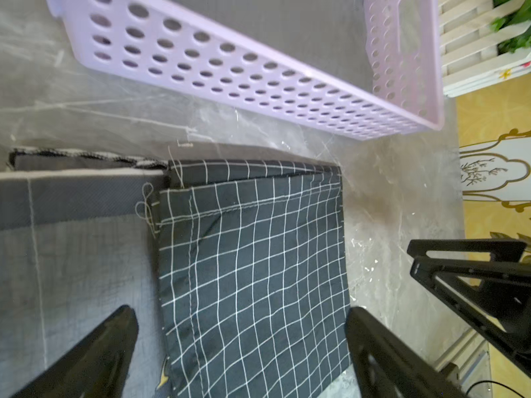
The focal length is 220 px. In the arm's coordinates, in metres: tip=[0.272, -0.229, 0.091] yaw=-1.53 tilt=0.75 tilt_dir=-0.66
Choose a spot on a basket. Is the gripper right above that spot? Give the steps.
Basket: pixel (279, 74)
Where the gripper would land: (188, 279)
Error right in the image: about 0.044 m
Error up in the image: about 0.125 m
Image right, in the arm's axes = (cos(yaw), sin(yaw)) = (cos(-1.53), sin(-1.53)) = (0.041, -0.999)
Image up, in the arm's axes = (-sin(yaw), cos(yaw)) = (0.999, 0.041)
Move = error right * image right + error up * image up = 0.044 * (0.041, -0.999) + 0.125 * (0.999, 0.041) = (0.127, -0.039) m
Target = tip + move = (0.272, -0.229) + (0.127, -0.039) = (0.399, -0.268) m
Length of the move = sqrt(0.127^2 + (-0.039)^2) = 0.133 m
Lined up (within 0.02 m)? 0.133 >= 0.02, so no
